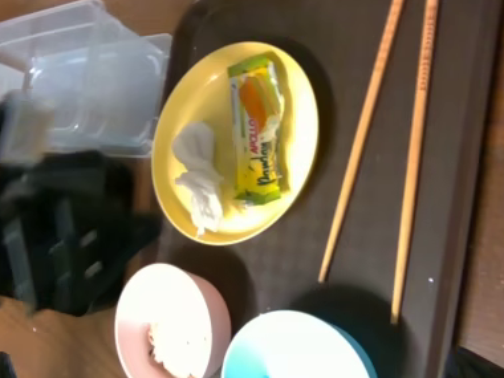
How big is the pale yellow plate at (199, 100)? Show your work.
Physical size ≈ 18.0 cm
Edges: (235, 44), (235, 242)
Size in pixels = 242 − 44 = 198 px
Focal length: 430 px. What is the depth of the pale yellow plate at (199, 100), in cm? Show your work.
Distance = focal length × physical size ÷ size in pixels = 430 × 18.0 ÷ 198 = 39.1 cm
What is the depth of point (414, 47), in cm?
31.1
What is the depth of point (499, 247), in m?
0.27
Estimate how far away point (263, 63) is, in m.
0.37
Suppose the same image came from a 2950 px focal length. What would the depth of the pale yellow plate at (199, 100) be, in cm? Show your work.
Distance = focal length × physical size ÷ size in pixels = 2950 × 18.0 ÷ 198 = 268.2 cm
